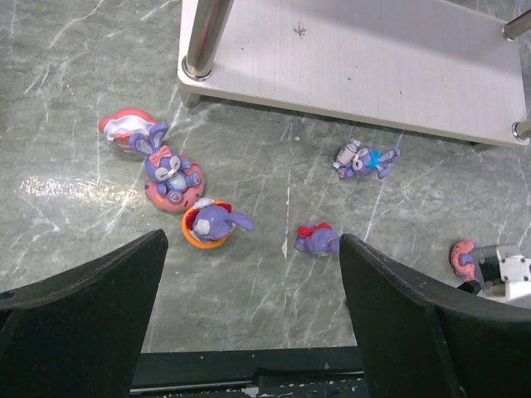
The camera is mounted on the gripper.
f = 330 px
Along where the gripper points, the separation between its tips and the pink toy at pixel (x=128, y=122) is 160 mm.
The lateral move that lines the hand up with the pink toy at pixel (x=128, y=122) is 120 mm to the left.
